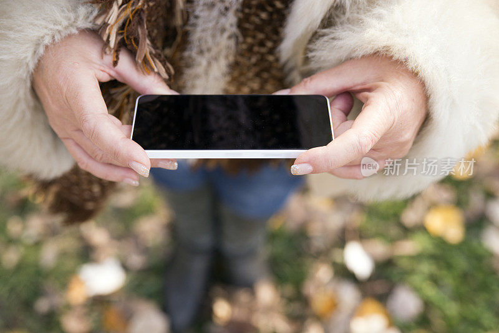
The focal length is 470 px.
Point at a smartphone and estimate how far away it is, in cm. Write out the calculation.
Pixel: (230, 125)
Opposite edges: (133, 126), (331, 125)
Size in pixels = √((331 − 133)² + (126 − 125)²) = 198 px
Physical size ≈ 13.8 cm
Depth = focal length × physical size ÷ size in pixels = 470 × 13.8 ÷ 198 = 32.8 cm
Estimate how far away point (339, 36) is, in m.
0.323
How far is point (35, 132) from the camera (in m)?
0.365
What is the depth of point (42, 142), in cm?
37.4
